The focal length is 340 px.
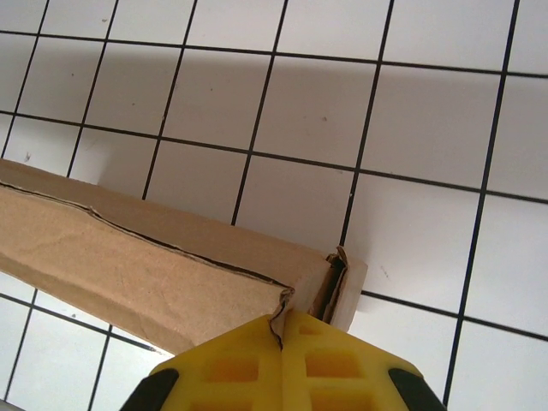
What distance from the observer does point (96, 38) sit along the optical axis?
0.38m

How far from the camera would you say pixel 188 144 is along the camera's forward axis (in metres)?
0.33

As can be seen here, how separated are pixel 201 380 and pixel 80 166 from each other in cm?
36.8

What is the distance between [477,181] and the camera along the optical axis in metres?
0.27

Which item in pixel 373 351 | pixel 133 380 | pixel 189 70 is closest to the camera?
pixel 373 351

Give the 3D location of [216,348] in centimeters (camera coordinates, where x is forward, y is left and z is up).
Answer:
(7.1, 1.2, -2.9)

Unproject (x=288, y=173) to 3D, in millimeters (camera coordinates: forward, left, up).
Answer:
(307, -13, 32)

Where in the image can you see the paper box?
(145, 265)

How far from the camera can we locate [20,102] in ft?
1.30

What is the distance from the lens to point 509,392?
24.4 cm

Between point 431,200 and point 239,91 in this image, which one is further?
point 239,91

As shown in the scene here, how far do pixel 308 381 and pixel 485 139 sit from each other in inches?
11.11

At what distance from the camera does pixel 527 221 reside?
25.7 centimetres

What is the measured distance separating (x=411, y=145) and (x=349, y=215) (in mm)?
79

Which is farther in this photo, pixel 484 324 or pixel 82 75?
pixel 82 75

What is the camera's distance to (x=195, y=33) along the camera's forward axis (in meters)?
0.35

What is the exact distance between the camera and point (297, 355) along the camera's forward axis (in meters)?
0.07

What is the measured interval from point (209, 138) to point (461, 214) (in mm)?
233
